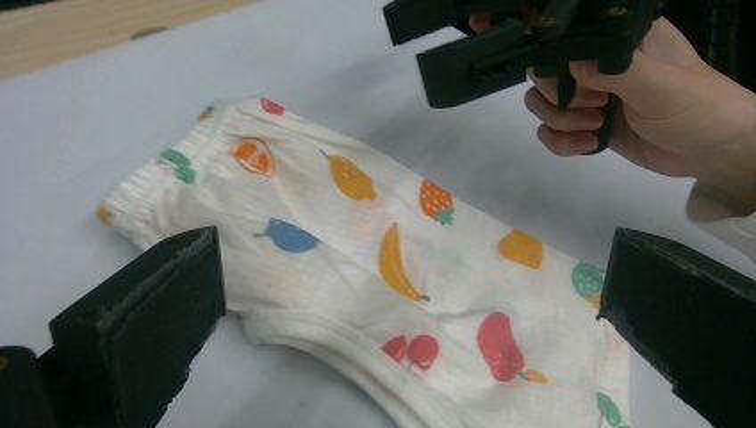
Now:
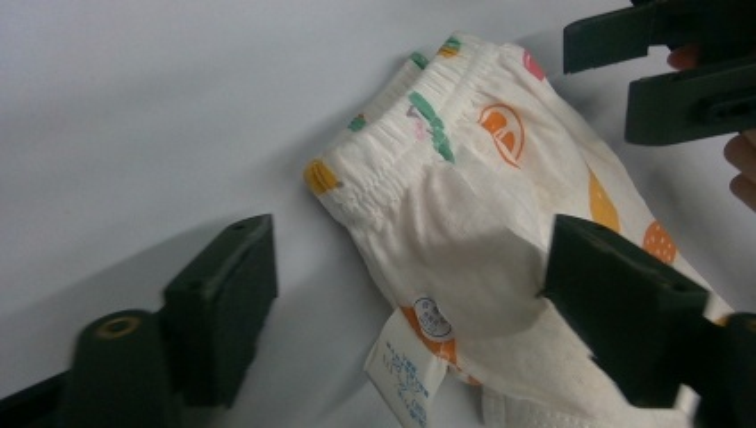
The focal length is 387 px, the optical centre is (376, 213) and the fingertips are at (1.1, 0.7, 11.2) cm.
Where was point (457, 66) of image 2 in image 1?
[209, 124]
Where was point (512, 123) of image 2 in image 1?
[261, 147]
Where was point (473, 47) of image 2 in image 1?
[219, 108]
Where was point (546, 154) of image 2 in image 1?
[287, 158]
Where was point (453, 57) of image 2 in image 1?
[207, 119]
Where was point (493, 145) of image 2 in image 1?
[238, 165]
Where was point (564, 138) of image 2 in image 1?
[299, 145]
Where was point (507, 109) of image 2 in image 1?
[254, 139]
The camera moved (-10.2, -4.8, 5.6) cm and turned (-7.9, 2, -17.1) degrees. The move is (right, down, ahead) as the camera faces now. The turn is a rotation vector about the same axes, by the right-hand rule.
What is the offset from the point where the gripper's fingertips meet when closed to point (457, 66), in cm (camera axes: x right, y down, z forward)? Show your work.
Match in image 1: (209, 124)
Lens distortion: small
Corrected for the turn = (209, 124) rotated by (7.9, -2, 17.1) degrees = (228, 13)
Shift in x = 228 - 457 = -229 px
Pixels from centre = 228 - 376 = -148 px
Depth = (focal length * move right - pixels from centre * move ahead) / shift = (387 * (-10.2) - (-148) * 5.6) / (-229) = (-3947.4 - (-828.8)) / (-229) = -3118.6 / (-229) = 13.6 cm
Right of the camera = (x - centre x) * depth / focal length = (457 - 376) * 13.6 / 387 = 2.8 cm
Down from the camera = (y - centre y) * depth / focal length = (66 - 213) * 13.6 / 387 = -5.2 cm
From the fingertips = (right, down, depth) - fingertips = (2.8, -5.2, 13.6) - (1.1, 0.7, 11.2) = (1.7, -5.9, 2.4) cm
Between the fingers? no
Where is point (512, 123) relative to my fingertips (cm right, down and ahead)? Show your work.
Match in image 1: (261, 147)
Lens distortion: small
Corrected for the turn = (261, 147) rotated by (7.9, -2, 17.1) degrees = (275, 55)
Shift in x = 275 - 512 = -237 px
Pixels from centre = 275 - 376 = -101 px
Depth = (focal length * move right - pixels from centre * move ahead) / shift = (387 * (-10.2) - (-101) * 5.6) / (-237) = (-3947.4 - (-565.6)) / (-237) = -3381.8 / (-237) = 14.3 cm
Right of the camera = (x - centre x) * depth / focal length = (512 - 376) * 14.3 / 387 = 5.0 cm
Down from the camera = (y - centre y) * depth / focal length = (123 - 213) * 14.3 / 387 = -3.3 cm
From the fingertips = (right, down, depth) - fingertips = (5.0, -3.3, 14.3) - (1.1, 0.7, 11.2) = (3.9, -4.0, 3.1) cm
Between the fingers? no
